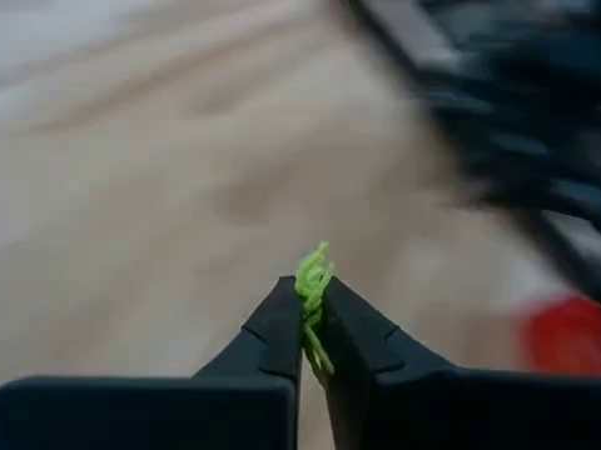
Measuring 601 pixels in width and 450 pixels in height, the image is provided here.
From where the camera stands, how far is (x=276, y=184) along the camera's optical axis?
342mm

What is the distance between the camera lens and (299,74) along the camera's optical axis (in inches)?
16.61

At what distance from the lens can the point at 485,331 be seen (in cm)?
42.5

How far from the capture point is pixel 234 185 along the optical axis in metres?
0.317

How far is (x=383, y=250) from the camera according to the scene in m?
0.386

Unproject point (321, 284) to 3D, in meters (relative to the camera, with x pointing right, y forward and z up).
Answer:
(0.005, 0.098, -0.014)

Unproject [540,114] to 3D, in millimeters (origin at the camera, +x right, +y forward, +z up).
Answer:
(188, 332, 87)

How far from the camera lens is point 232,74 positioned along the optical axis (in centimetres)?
36.4

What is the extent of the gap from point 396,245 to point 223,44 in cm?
25.1

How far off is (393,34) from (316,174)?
31.0 cm

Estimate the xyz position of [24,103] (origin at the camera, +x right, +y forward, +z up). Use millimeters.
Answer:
(-177, 247, 78)

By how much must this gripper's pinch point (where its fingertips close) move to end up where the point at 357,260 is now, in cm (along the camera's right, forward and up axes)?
(4.7, 25.2, -1.1)

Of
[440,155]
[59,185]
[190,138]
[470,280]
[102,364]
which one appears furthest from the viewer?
[440,155]

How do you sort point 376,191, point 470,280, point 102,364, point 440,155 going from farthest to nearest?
1. point 440,155
2. point 470,280
3. point 376,191
4. point 102,364

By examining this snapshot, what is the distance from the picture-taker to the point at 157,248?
26.1 cm

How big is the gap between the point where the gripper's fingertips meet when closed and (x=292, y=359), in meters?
0.046

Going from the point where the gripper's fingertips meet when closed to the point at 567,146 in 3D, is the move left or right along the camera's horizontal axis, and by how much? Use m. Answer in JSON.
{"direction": "right", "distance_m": 0.200}

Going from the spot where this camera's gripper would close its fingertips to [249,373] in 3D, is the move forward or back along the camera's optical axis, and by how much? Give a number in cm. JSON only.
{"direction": "back", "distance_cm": 5.1}

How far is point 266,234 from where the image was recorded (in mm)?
316

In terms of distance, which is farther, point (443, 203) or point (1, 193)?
point (443, 203)

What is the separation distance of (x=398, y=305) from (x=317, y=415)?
13.2 centimetres

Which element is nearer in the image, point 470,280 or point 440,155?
point 470,280

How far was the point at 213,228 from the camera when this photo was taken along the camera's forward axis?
29.1 cm

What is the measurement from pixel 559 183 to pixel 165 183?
29.7 cm

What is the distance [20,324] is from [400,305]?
0.291 m

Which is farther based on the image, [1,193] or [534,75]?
[534,75]

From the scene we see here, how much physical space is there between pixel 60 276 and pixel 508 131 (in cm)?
34.8
